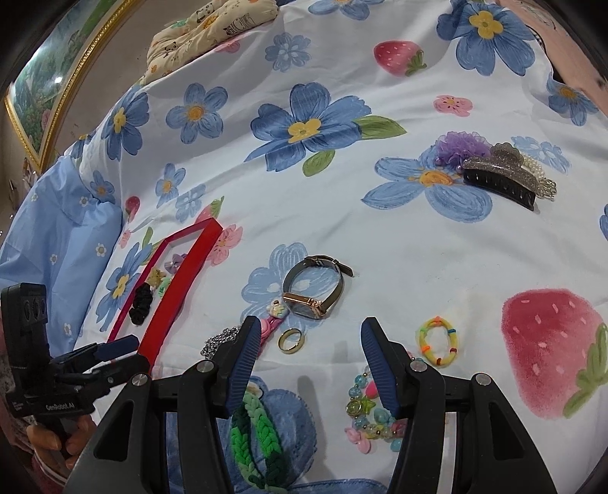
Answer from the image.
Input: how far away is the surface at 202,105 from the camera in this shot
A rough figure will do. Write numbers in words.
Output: forty-five centimetres
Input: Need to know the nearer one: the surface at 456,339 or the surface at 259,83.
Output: the surface at 456,339
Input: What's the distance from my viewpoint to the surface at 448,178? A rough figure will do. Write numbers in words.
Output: twenty-two centimetres
